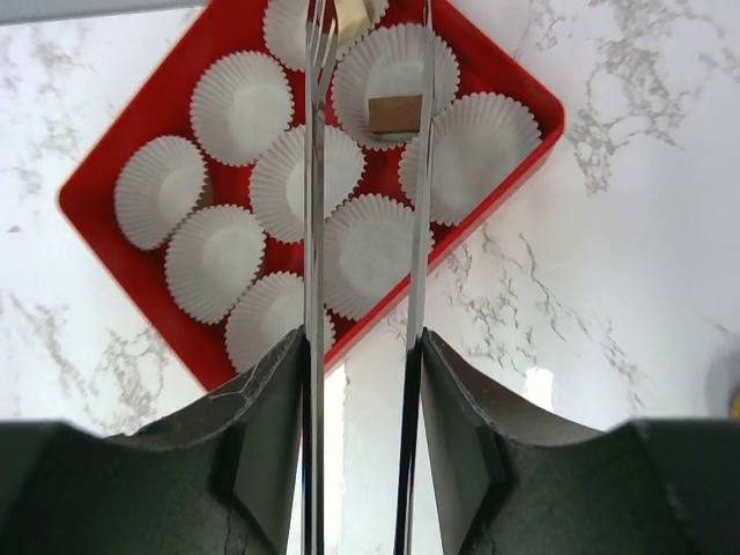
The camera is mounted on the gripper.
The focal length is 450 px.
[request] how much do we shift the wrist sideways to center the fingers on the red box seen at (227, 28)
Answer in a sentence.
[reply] Lining my fingers up with the red box takes a sideways move of 8.5 centimetres to the left.
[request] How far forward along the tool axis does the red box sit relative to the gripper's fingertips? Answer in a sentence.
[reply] Along the gripper's pointing direction, the red box lies ahead of the fingertips by 22.3 centimetres.
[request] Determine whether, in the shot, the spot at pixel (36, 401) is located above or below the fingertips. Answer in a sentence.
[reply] In the shot, the spot at pixel (36, 401) is below the fingertips.
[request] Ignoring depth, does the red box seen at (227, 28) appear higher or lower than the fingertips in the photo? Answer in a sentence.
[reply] In the photo, the red box seen at (227, 28) appears higher than the fingertips.
